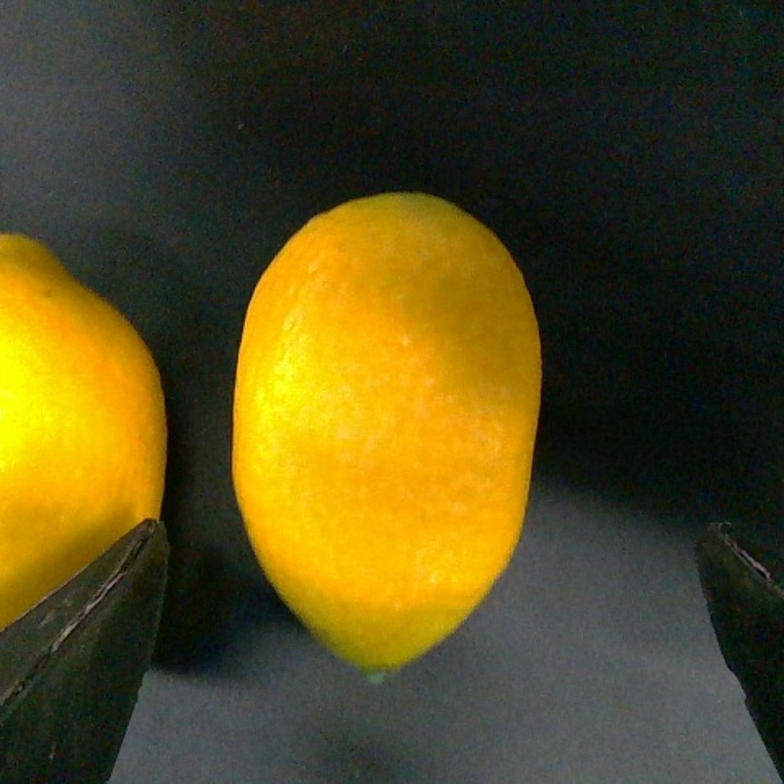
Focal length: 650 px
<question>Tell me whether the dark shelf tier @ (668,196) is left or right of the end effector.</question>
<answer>Right for the dark shelf tier @ (668,196).</answer>
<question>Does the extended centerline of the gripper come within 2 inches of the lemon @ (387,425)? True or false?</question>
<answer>true</answer>
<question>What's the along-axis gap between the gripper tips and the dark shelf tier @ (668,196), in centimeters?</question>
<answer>The dark shelf tier @ (668,196) is 7 centimeters ahead.</answer>
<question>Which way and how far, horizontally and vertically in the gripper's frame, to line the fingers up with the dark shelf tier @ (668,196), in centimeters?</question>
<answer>Aligning the claw with the dark shelf tier @ (668,196) in the gripper's own frame takes 6 centimeters right and 4 centimeters up.</answer>
